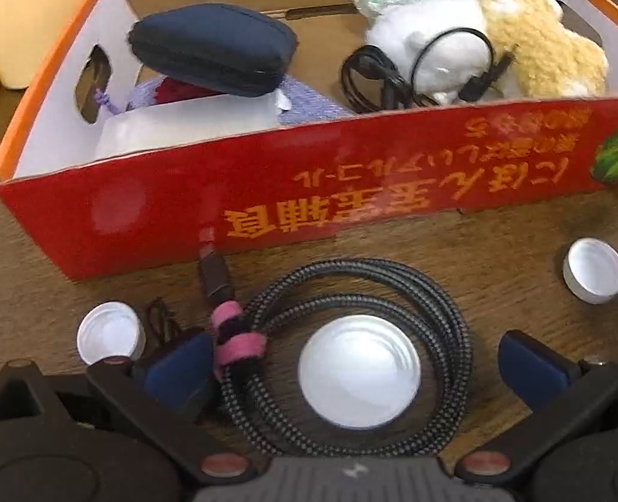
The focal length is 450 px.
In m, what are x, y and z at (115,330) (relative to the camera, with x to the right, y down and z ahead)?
(-0.080, 0.033, 0.171)

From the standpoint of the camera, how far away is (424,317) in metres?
0.173

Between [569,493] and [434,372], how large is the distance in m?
0.116

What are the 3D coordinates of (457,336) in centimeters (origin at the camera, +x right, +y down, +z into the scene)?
(5.4, 3.2, 15.7)

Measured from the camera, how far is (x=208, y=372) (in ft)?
0.465

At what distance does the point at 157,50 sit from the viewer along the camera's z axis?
16.4 cm

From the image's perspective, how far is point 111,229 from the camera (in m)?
0.167

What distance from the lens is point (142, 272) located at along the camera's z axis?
7.76 inches

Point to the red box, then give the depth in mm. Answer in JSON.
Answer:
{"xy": [347, 188], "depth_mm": 170}

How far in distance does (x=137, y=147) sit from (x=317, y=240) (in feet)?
0.298

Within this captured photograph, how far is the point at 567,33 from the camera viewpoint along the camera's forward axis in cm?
18.2

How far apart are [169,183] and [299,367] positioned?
7.8 cm

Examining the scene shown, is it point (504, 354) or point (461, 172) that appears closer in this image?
point (504, 354)

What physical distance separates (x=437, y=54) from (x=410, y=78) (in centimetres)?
1.9

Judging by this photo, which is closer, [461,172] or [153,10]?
[461,172]

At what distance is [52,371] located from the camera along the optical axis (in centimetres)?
17.2

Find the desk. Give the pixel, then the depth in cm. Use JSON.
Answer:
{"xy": [569, 196], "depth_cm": 20.4}

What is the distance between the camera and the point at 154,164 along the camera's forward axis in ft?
0.466

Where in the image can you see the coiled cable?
(360, 297)

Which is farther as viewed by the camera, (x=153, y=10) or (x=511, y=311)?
(x=153, y=10)
